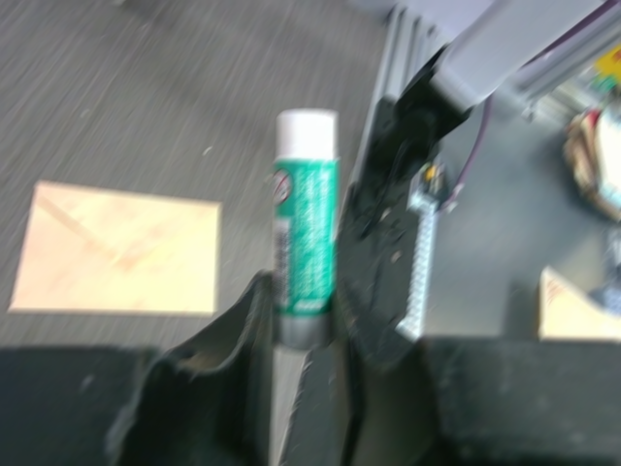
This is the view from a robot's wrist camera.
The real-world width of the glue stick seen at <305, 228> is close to 1.8 cm.
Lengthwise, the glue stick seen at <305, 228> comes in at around 7.4 cm.
